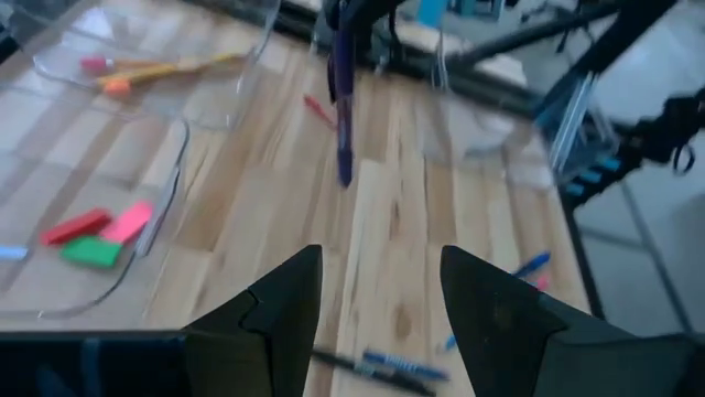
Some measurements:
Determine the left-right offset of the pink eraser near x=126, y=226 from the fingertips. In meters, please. Left by 0.217 meters
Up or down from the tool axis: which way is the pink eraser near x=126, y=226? Down
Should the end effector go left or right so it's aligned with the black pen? Right
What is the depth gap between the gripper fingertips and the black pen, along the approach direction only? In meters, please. Approx. 0.150 meters
